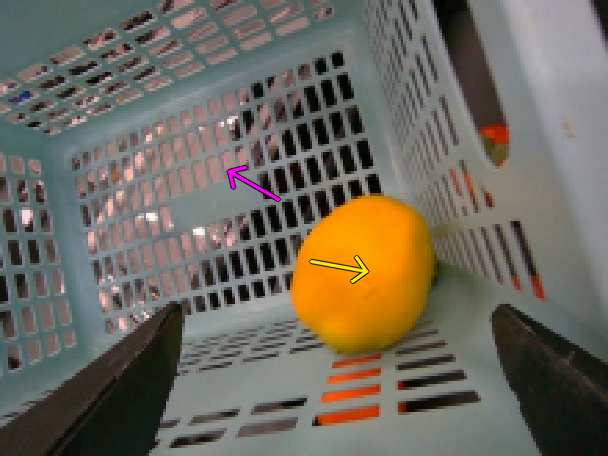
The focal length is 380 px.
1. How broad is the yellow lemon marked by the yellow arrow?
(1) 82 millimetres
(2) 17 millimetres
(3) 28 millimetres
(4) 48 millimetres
(1) 82 millimetres
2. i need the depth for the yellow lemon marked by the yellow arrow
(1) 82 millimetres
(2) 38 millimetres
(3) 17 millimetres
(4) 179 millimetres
(4) 179 millimetres
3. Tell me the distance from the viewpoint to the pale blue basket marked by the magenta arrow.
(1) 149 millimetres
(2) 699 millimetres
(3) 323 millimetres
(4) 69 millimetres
(3) 323 millimetres
